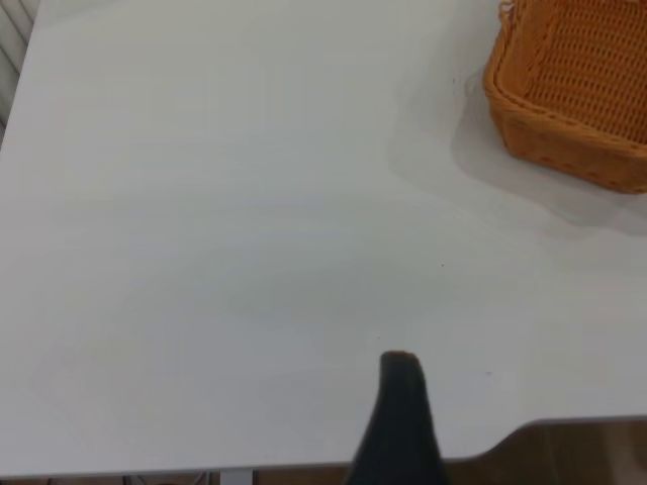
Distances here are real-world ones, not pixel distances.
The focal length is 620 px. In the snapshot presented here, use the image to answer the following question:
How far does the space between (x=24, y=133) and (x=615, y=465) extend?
3.615 feet

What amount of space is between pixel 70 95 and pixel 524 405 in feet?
1.66

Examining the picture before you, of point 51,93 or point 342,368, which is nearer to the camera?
point 342,368

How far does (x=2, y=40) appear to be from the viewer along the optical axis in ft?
2.15

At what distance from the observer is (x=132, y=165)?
1.887 feet

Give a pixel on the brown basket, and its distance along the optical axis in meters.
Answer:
(576, 96), 0.595 meters

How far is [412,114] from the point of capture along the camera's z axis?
0.60 metres

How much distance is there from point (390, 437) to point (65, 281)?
1.596 feet

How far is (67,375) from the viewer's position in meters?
0.48

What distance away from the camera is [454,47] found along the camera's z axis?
640 mm

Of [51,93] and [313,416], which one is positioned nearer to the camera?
[313,416]

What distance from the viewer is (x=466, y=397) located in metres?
0.47

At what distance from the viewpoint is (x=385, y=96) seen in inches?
24.07

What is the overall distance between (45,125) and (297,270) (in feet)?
0.94

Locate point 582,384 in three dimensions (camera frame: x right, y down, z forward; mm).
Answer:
(193, 103, 479)

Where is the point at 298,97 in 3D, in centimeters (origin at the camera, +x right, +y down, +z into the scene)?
(-3.1, -15.1, 61.1)

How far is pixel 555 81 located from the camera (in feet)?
1.98
